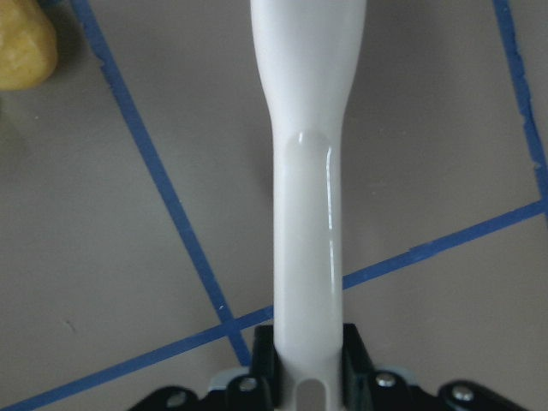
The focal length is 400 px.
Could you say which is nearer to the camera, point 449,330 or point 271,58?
point 271,58

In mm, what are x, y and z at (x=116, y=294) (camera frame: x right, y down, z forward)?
(-112, 64, 273)

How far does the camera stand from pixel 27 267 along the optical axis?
10.44 inches

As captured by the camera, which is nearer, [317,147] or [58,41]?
[317,147]

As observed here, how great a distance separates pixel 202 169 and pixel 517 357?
0.899 feet

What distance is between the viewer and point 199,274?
27.3 centimetres

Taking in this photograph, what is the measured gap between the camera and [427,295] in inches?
11.28

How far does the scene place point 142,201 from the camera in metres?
0.26

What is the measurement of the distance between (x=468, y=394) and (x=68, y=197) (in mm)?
247

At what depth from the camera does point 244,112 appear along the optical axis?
25.2 cm

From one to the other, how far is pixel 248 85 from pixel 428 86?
11.6 centimetres

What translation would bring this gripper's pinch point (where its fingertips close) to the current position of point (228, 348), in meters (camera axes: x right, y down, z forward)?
(-0.048, 0.045, 0.126)

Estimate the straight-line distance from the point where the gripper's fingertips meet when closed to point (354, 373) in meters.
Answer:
0.04

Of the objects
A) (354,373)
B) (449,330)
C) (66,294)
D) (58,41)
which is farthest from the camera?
(449,330)

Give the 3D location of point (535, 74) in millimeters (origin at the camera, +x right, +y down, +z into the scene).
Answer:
(167, -84, 257)

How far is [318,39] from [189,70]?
14.1 cm

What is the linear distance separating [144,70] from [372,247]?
7.42 inches

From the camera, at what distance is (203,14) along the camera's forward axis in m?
0.24

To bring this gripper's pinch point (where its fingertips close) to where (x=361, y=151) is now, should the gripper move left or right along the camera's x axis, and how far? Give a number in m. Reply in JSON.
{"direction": "right", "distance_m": 0.044}

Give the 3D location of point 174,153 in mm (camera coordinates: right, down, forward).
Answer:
(-67, -32, 255)

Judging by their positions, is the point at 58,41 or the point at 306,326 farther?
the point at 58,41

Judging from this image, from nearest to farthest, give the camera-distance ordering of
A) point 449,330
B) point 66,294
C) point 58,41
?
1. point 58,41
2. point 66,294
3. point 449,330

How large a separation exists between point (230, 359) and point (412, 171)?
0.607 feet

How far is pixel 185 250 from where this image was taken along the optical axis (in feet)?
0.88

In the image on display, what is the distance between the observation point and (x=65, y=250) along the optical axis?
0.26 meters

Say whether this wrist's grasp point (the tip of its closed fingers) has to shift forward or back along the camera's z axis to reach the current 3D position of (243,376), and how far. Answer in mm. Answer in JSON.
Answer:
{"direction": "back", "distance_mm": 45}

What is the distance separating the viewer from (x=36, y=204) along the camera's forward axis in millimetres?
257
